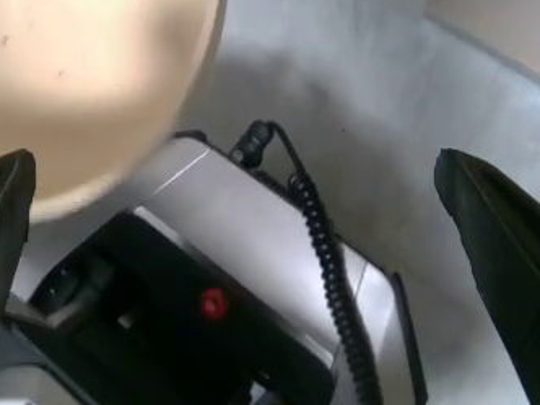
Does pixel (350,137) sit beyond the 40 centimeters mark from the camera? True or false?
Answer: True
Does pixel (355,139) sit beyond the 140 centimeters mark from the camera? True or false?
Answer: False
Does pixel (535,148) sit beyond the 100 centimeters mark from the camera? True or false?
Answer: False
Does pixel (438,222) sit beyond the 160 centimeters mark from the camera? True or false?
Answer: False
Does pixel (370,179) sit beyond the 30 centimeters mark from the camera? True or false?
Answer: True
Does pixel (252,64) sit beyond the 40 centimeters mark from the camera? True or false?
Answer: True
